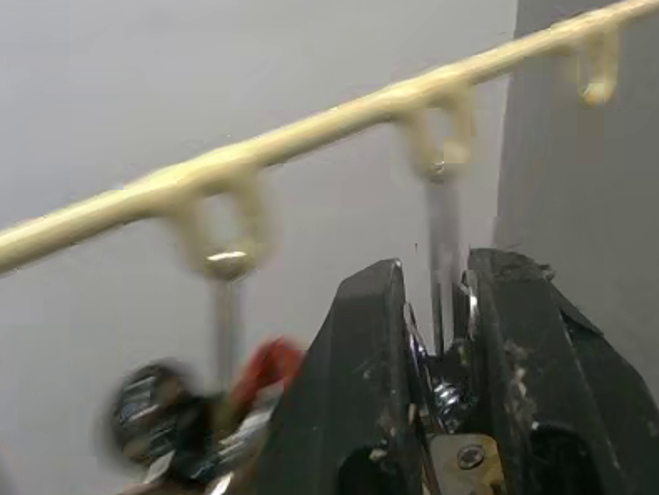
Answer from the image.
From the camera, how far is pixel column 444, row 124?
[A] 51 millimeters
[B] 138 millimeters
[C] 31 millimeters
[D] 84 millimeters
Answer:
D
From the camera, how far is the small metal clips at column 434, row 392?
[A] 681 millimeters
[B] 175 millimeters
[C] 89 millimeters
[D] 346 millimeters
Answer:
C
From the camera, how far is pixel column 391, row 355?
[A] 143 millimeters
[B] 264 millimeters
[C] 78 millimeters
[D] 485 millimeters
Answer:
C
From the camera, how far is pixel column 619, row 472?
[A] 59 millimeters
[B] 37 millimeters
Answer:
A
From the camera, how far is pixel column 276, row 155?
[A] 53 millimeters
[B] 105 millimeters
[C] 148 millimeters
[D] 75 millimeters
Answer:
D
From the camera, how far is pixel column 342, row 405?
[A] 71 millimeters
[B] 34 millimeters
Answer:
A
